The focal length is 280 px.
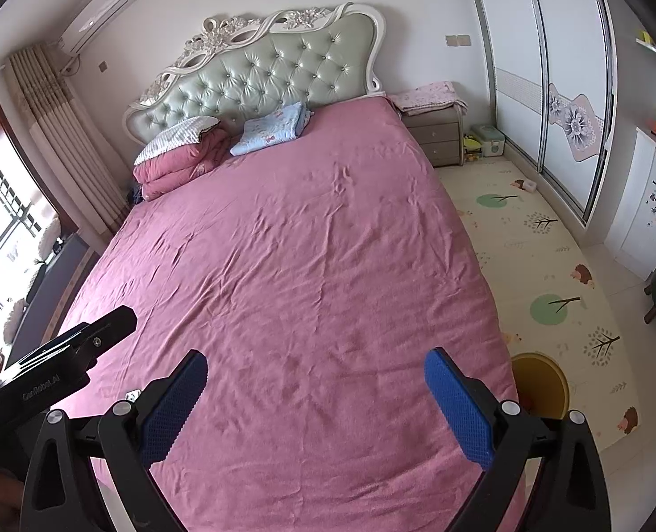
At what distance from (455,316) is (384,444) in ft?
0.92

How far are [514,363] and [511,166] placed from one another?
1578mm

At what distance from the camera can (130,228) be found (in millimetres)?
1444

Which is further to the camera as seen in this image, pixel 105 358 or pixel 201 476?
pixel 105 358

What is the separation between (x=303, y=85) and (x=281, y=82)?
0.15 meters

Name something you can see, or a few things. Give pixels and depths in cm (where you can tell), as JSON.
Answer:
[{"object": "nightstand", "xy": [435, 133], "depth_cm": 153.1}, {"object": "yellow bin", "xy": [540, 387]}]

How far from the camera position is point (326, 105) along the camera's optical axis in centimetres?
163.9

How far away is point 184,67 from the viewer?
1395 mm

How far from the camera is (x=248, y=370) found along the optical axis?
21.40 inches

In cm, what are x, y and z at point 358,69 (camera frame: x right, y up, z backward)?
(21.4, 128.2, -144.5)

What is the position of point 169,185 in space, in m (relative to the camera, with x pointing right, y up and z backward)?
(-1.037, 0.541, -1.534)

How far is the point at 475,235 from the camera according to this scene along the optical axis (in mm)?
1256

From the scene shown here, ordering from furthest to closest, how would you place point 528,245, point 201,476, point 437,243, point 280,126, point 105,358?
point 280,126
point 528,245
point 105,358
point 437,243
point 201,476

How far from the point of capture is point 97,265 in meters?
1.27

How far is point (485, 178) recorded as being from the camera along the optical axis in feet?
5.04

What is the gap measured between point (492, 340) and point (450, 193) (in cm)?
130.1

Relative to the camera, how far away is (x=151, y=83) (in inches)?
57.03

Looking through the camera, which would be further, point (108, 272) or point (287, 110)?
point (287, 110)
